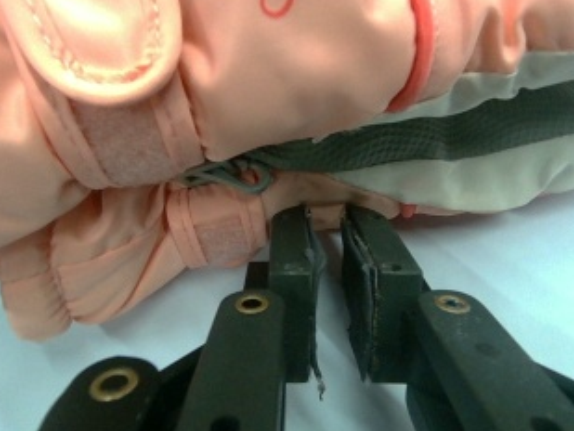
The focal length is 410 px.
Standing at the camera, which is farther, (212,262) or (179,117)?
(212,262)

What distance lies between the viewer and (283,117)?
7.1cm

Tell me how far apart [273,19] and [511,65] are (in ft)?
0.152

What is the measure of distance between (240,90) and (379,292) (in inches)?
1.82

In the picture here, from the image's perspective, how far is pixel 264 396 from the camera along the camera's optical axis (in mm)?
50

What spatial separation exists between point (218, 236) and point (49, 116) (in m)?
0.047

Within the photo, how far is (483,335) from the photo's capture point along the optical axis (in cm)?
6.0

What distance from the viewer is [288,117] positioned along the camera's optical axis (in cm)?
7.0

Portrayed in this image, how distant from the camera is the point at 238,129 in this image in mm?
73

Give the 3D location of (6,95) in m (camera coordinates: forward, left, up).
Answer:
(0.062, 0.043, 0.018)

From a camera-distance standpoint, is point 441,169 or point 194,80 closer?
point 194,80

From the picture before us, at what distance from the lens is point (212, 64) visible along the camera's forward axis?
6.9 cm

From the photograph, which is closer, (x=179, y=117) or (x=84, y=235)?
(x=179, y=117)

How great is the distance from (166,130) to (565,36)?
8.8cm

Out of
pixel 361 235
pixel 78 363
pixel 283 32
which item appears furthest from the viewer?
pixel 78 363

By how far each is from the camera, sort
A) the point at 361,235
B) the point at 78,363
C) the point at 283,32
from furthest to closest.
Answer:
the point at 78,363 → the point at 361,235 → the point at 283,32

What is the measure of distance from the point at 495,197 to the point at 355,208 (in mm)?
37

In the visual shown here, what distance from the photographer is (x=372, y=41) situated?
62 millimetres

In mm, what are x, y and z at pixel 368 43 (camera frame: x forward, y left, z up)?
(62, -13, 27)

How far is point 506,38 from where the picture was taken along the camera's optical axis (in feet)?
0.250

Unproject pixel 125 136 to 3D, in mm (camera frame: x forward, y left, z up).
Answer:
(77, 31, 15)

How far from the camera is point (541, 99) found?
0.102 m
